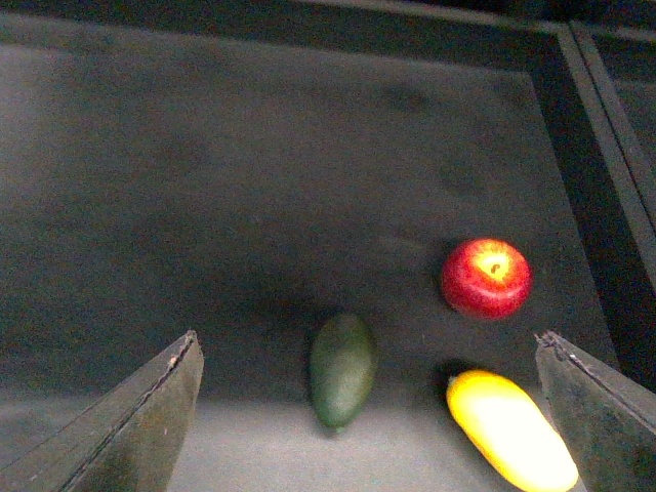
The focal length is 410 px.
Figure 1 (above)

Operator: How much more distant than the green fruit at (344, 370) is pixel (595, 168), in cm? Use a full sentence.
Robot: The range offset of pixel (595, 168) beyond the green fruit at (344, 370) is 14.5cm.
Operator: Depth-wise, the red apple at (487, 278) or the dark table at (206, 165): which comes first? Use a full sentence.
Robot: When the red apple at (487, 278) and the dark table at (206, 165) are compared by distance to the camera, the closer is the red apple.
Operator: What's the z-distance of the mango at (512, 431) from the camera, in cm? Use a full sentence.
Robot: In camera coordinates, the mango at (512, 431) has a depth of 31.6cm.
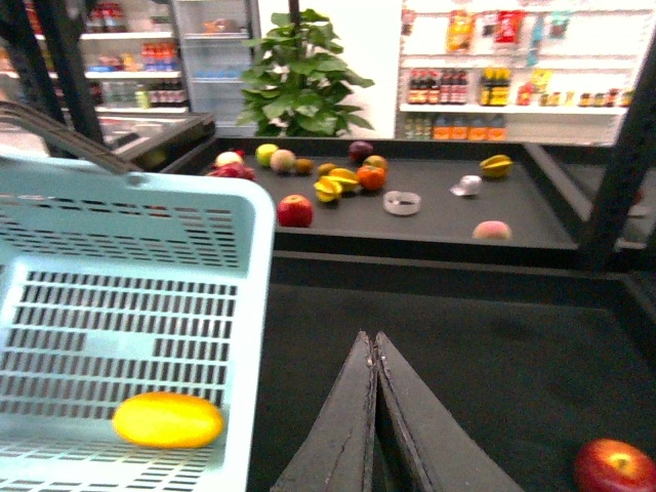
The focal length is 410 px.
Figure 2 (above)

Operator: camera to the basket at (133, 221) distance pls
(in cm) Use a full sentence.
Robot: The photo places the basket at (133, 221) at a depth of 42.0cm.
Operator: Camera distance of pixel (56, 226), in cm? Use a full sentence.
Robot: The estimated depth of pixel (56, 226) from the camera is 44.1cm.
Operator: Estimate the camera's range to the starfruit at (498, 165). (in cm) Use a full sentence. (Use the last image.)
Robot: The distance between the lens and the starfruit at (498, 165) is 128.5cm.
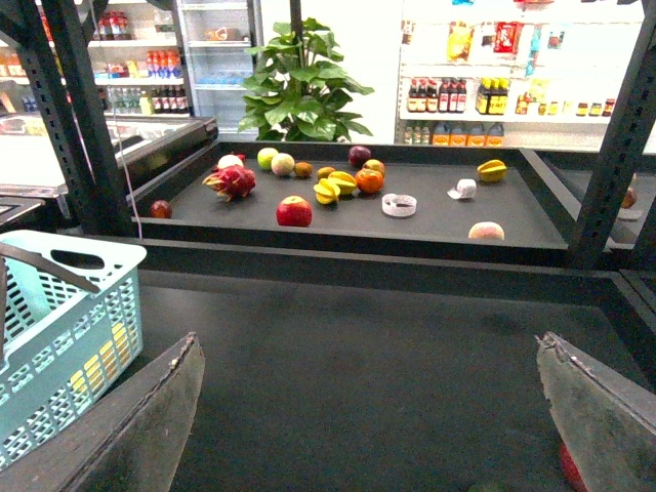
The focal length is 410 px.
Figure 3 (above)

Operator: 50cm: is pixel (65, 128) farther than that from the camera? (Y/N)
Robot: Y
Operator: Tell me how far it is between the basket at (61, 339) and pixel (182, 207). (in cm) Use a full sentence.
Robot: Pixel (182, 207) lies at a distance from the basket at (61, 339) of about 76.2cm.
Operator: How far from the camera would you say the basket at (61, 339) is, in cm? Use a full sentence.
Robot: The basket at (61, 339) has a depth from the camera of 48.6cm.
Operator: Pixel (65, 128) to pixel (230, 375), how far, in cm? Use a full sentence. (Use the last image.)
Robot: The straight-line distance between pixel (65, 128) and pixel (230, 375) is 61.6cm.
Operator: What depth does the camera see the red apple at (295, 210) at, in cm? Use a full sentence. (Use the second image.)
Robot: The distance from the camera to the red apple at (295, 210) is 101.3cm.
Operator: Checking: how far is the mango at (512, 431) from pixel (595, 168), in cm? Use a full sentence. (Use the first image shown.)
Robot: The distance of the mango at (512, 431) from pixel (595, 168) is about 32.7cm.
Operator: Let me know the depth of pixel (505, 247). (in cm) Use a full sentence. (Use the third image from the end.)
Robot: Measured from the camera, pixel (505, 247) is 37.5cm away.
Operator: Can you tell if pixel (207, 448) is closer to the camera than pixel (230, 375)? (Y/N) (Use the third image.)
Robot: Y
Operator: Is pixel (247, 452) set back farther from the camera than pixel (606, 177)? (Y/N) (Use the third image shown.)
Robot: N
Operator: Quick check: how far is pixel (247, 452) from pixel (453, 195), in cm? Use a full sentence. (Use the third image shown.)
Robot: The segment joining pixel (247, 452) and pixel (453, 195) has a length of 96.8cm.
